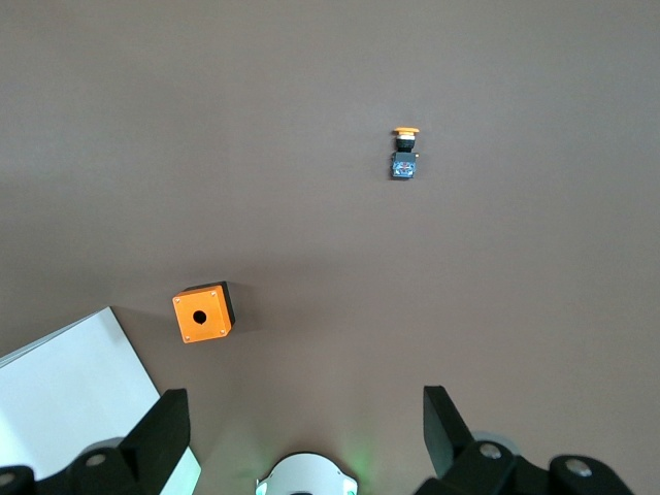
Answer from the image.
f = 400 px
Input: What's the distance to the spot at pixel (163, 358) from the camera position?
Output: It's roughly 70.9 cm from the lens.
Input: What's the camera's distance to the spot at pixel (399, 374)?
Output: Estimated at 71.5 cm.
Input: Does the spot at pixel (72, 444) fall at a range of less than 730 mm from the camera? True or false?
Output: True.
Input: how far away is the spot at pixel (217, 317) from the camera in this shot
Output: Approximately 63.0 cm.
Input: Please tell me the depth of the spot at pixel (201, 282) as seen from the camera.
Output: I'd say 68.5 cm.
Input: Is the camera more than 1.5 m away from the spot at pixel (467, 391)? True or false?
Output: False.
